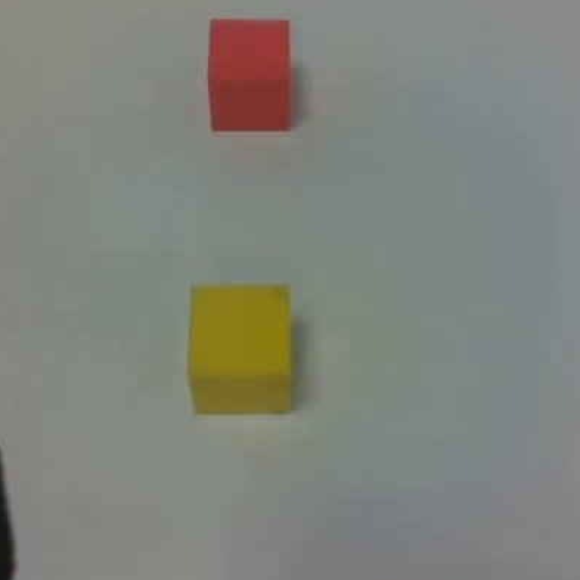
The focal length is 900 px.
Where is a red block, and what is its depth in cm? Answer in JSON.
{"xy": [251, 71], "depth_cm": 43.1}
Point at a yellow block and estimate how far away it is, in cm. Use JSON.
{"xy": [242, 347], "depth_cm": 35.0}
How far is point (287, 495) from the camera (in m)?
0.355
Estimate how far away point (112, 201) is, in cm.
43.6
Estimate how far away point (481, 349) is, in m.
0.394
